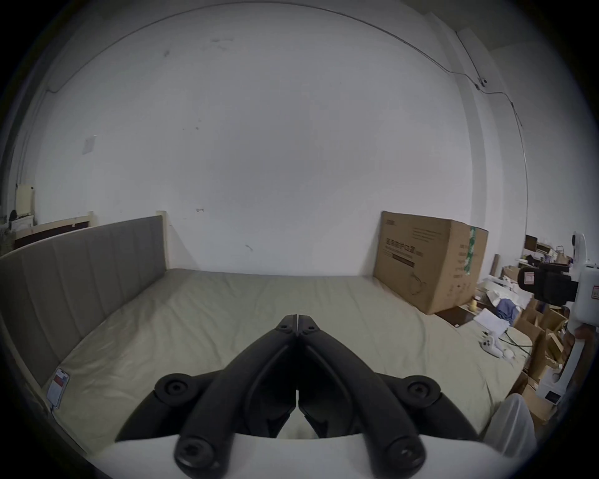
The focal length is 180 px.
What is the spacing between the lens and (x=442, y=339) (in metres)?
0.505

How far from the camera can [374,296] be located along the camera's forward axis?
92.4cm

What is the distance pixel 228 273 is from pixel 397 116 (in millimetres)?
1764

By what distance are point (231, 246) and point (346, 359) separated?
1118mm

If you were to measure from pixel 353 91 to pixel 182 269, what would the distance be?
5.834ft

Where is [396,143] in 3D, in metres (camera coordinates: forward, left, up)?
(1.128, -0.765, 0.760)

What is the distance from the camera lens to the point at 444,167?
1.247 metres

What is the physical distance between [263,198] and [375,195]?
787 mm

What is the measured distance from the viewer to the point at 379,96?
3.353 feet

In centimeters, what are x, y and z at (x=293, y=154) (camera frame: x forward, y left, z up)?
(103.7, 4.0, 54.2)

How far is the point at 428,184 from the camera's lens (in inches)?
49.10

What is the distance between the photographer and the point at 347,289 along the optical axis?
1.002m

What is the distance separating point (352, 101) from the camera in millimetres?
1010

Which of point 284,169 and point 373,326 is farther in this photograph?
point 284,169

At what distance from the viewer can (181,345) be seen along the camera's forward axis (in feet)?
1.375

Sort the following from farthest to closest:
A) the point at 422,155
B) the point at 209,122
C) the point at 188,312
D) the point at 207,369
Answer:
1. the point at 422,155
2. the point at 209,122
3. the point at 188,312
4. the point at 207,369

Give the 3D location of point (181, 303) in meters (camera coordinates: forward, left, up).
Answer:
(0.645, 0.525, -0.280)

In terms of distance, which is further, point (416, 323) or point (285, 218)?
point (285, 218)

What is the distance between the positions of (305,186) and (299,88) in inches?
28.62

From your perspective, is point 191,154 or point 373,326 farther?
point 191,154

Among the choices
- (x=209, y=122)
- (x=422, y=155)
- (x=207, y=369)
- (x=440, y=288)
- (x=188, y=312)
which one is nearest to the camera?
(x=207, y=369)

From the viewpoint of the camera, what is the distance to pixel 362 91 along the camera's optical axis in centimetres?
99.8

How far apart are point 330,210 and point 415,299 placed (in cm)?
76.7
